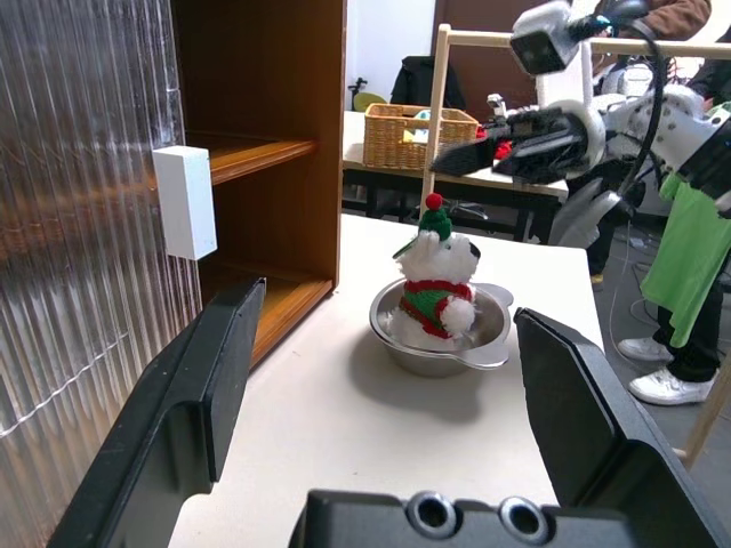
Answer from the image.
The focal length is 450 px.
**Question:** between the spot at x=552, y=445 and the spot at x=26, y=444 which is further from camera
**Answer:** The spot at x=26, y=444.

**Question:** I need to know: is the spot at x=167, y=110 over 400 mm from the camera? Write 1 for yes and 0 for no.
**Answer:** 0

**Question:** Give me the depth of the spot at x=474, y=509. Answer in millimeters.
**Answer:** 61 mm.

